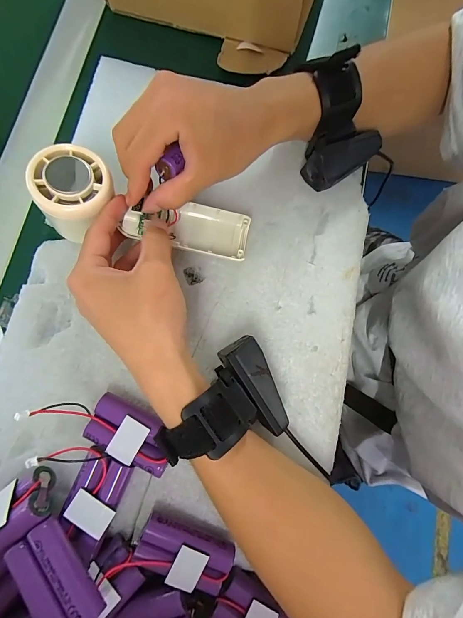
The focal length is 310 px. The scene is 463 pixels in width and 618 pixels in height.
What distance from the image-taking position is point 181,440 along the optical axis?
183mm

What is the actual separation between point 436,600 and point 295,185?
308 mm

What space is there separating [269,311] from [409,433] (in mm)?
164

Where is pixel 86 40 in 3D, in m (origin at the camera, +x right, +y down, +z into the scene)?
(-0.159, -0.294, 0.337)

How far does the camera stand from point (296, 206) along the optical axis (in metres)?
0.286

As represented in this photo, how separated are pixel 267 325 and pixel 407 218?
369 mm

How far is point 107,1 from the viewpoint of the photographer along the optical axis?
0.312 m

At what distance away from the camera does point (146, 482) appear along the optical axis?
234mm

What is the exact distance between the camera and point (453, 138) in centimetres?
28.2

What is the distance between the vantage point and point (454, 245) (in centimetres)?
23.8

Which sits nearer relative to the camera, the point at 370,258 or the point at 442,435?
the point at 442,435

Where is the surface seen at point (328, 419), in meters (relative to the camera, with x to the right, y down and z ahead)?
(0.080, 0.091, 0.254)

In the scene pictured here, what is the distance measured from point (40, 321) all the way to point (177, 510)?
0.185 metres

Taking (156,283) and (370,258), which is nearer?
(156,283)

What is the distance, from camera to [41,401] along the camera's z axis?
0.238 metres

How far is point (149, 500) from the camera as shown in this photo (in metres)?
0.233

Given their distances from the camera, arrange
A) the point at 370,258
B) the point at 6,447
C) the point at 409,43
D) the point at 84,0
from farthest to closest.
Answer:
the point at 370,258, the point at 84,0, the point at 409,43, the point at 6,447

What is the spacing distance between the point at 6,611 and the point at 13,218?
29.9 centimetres

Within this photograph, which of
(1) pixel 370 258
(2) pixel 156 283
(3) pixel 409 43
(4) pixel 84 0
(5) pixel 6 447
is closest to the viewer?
(2) pixel 156 283

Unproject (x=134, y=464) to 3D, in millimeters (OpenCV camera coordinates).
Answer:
(-70, 113, 223)

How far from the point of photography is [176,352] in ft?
0.614

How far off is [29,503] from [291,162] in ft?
1.101
